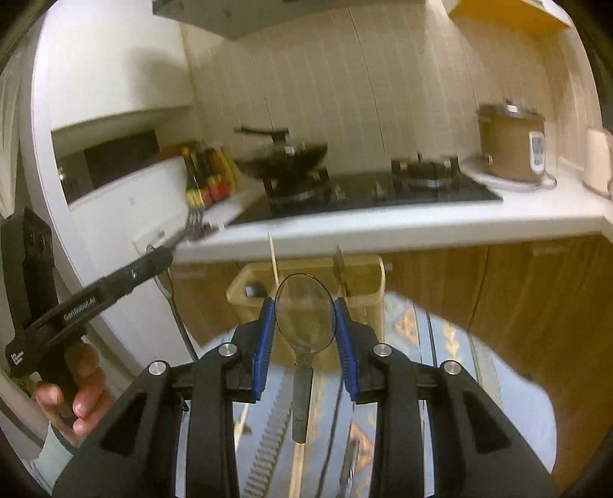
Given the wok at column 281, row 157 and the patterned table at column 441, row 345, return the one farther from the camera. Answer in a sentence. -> Of the two, the wok at column 281, row 157 and the patterned table at column 441, row 345, the farther is the wok.
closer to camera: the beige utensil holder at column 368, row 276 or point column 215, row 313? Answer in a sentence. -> The beige utensil holder at column 368, row 276 and point column 215, row 313 differ in depth, and the closer of them is the beige utensil holder at column 368, row 276.
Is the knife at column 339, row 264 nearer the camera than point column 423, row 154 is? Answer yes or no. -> yes
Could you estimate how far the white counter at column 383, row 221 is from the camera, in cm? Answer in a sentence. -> The white counter at column 383, row 221 is at a depth of 43.2 cm.
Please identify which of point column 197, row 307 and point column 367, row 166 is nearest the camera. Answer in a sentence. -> Point column 197, row 307 and point column 367, row 166 differ in depth, and the closer of them is point column 197, row 307.
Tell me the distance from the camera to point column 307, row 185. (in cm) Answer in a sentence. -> Point column 307, row 185 has a depth from the camera of 71.9 cm.
